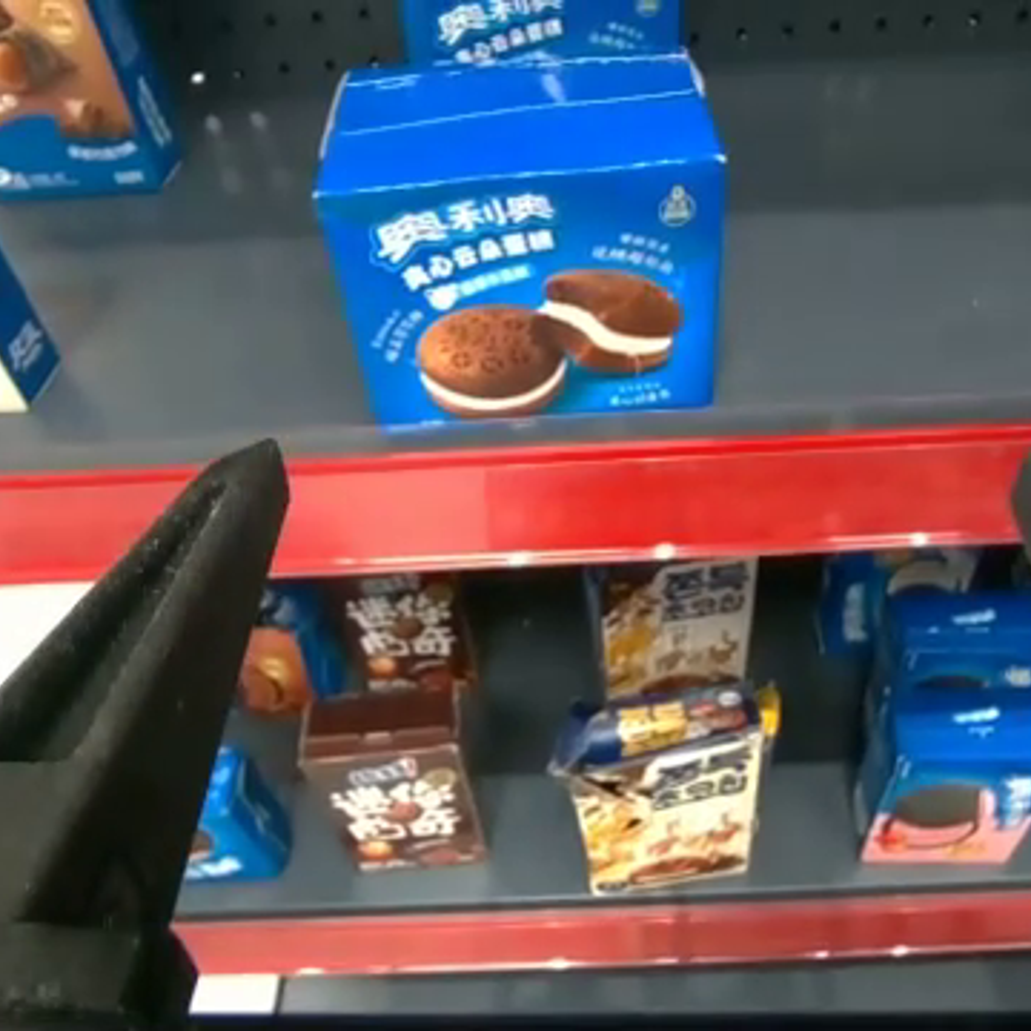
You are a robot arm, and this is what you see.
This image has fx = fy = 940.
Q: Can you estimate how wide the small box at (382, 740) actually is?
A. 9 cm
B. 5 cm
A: A. 9 cm
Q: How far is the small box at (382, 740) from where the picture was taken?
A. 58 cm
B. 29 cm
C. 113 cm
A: A. 58 cm
